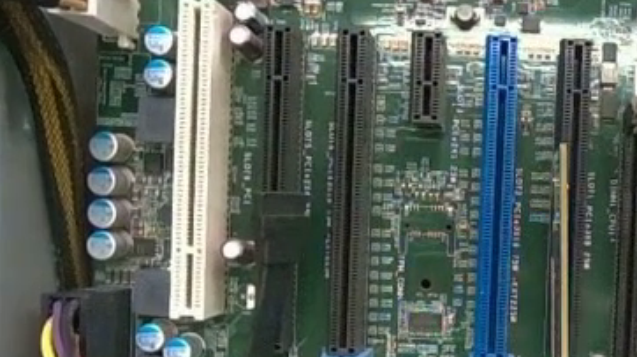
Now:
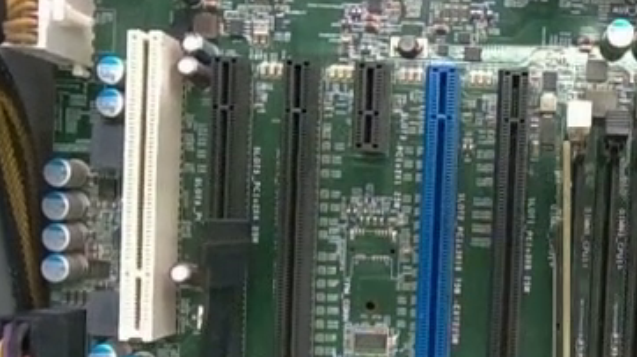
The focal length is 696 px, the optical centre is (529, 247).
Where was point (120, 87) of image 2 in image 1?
[169, 57]
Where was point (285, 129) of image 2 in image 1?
[341, 100]
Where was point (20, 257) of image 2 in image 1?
[64, 234]
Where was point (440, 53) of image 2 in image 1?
[498, 24]
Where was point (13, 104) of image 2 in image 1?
[60, 74]
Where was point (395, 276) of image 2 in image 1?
[451, 253]
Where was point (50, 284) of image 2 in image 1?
[95, 261]
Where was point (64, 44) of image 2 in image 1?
[112, 13]
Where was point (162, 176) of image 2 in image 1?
[212, 150]
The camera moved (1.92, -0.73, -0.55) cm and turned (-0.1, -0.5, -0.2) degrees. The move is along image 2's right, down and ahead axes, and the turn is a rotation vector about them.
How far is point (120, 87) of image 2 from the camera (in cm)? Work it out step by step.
Match in image 1: (169, 57)
Lens distortion: small
With the camera's turn undone = (169, 57) rotated by (0.1, 0.5, 0.2) degrees = (177, 55)
Shift in x = 177 - 120 = 57 px
Pixels from centre = 177 - 529 = -352 px
Depth = (focal length * move right - pixels from centre * move ahead) / shift = (696 * 1.92 - (-352) * (-0.55)) / 57 = (1336.32 - 193.6) / 57 = 1142.72 / 57 = 20.0 cm
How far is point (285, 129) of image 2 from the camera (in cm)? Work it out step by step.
Match in image 1: (341, 100)
Lens distortion: small
With the camera's turn undone = (341, 100) rotated by (0.1, 0.5, 0.2) degrees = (348, 98)
Shift in x = 348 - 285 = 63 px
Pixels from centre = 348 - 529 = -181 px
Depth = (focal length * move right - pixels from centre * move ahead) / shift = (696 * 1.92 - (-181) * (-0.55)) / 63 = (1336.32 - 99.55) / 63 = 1236.77 / 63 = 19.6 cm
